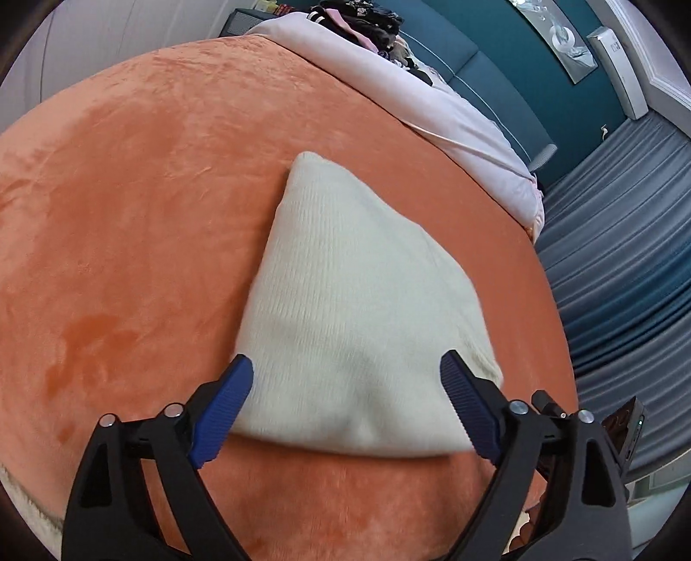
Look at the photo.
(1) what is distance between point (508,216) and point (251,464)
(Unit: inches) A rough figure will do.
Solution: 58 in
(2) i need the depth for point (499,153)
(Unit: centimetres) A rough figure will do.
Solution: 102 cm
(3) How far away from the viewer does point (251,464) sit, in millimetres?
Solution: 137 mm
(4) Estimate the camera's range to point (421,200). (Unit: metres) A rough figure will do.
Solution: 0.50 m
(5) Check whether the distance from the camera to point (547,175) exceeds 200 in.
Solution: no
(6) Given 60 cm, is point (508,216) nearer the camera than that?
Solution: no
